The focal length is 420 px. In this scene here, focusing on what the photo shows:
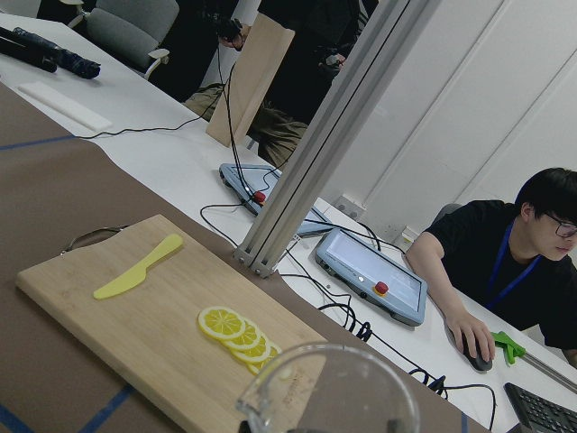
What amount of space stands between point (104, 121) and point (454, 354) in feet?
3.359

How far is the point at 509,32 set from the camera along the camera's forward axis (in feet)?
6.775

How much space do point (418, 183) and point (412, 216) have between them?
207 mm

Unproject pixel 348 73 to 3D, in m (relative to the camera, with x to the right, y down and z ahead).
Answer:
(0.075, -0.179, 0.528)

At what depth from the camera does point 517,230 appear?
4.195 feet

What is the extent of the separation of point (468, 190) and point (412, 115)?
1.751 ft

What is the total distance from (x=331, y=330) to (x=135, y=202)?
1.215 ft

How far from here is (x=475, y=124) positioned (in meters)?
2.244

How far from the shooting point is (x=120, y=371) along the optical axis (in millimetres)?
418

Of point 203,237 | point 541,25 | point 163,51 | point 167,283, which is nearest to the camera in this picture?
point 167,283

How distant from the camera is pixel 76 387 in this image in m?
0.392

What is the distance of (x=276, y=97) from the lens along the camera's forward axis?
1639mm

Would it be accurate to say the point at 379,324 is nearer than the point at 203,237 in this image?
No

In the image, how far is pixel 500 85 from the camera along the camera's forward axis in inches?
84.57

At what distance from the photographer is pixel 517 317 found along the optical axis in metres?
1.357

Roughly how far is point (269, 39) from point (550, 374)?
1.207 m

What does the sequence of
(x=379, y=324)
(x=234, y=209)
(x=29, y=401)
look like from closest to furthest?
1. (x=29, y=401)
2. (x=379, y=324)
3. (x=234, y=209)

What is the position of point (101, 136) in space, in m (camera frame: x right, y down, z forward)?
(-0.448, -0.187, 0.993)

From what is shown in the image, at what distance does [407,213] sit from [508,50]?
100.5cm

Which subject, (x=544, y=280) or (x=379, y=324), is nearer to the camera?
(x=379, y=324)

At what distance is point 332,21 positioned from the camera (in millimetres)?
1108

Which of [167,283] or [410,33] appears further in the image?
[167,283]

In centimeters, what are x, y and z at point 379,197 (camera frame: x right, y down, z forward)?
(54.7, -11.0, 254.4)
